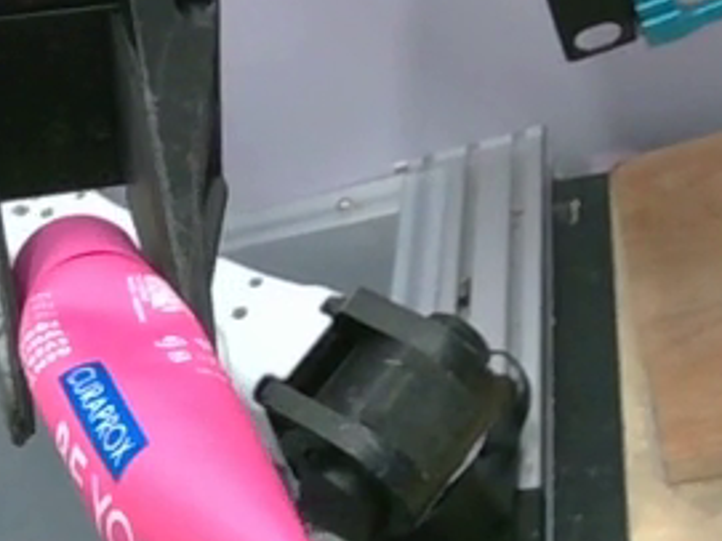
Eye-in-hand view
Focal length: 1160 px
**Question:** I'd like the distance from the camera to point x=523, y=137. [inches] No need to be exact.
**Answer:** 30 inches.

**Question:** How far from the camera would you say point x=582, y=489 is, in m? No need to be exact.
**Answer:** Point x=582, y=489 sits about 0.56 metres away.

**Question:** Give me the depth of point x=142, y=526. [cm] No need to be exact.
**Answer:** Estimated at 15 centimetres.

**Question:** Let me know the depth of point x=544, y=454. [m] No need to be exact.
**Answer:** 0.58 metres or so.

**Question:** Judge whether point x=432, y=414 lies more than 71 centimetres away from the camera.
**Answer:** Nope.

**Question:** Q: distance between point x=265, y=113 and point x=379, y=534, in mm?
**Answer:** Somewhere around 379 millimetres.

